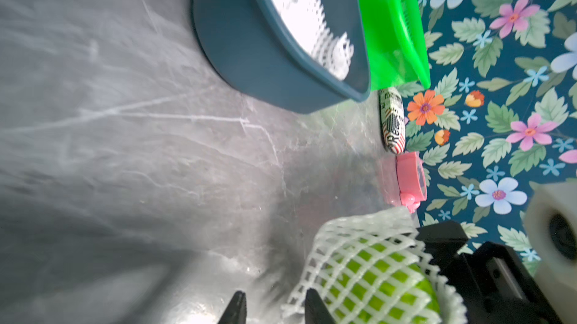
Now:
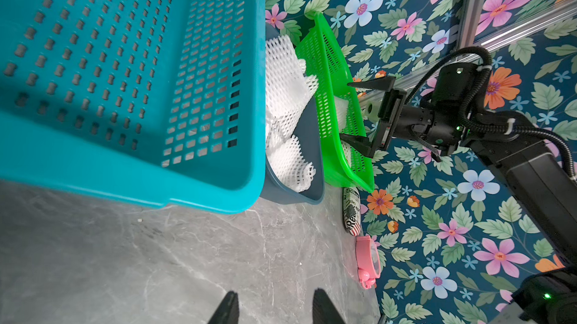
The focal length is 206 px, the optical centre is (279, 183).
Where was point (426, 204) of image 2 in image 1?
[495, 99]
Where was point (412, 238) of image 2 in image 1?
[468, 148]
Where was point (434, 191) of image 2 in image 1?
[510, 78]
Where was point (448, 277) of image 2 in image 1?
[516, 188]
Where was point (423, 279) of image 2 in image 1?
[478, 194]
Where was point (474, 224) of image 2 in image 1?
[570, 114]
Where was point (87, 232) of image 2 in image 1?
out of view
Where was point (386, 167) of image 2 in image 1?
[438, 56]
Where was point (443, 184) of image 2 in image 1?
[527, 64]
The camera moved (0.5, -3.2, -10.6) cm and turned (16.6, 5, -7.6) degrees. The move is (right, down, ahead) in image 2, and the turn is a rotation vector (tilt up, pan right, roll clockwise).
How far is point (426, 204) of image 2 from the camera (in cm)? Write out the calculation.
Match in image 1: (495, 99)
Lens distortion: small
With the camera's turn undone = (495, 99) rotated by (-16.6, -5, 7.6) degrees = (455, 190)
Shift in x = 455 - 426 = 29 px
Pixels from centre = 455 - 279 = 176 px
Depth = (focal length · move right - pixels from centre · move ahead) / shift = (206 · 0.5 - 176 · (-10.6)) / 29 = (103 - (-1865.6)) / 29 = 1968.6 / 29 = 67.9 cm
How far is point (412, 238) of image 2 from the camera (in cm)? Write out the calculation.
Match in image 1: (468, 148)
Lens distortion: small
With the camera's turn undone = (468, 148) rotated by (-16.6, -5, 7.6) degrees = (438, 231)
Shift in x = 438 - 412 = 26 px
Pixels from centre = 438 - 279 = 159 px
Depth = (focal length · move right - pixels from centre · move ahead) / shift = (206 · 0.5 - 159 · (-10.6)) / 26 = (103 - (-1685.4)) / 26 = 1788.4 / 26 = 68.8 cm
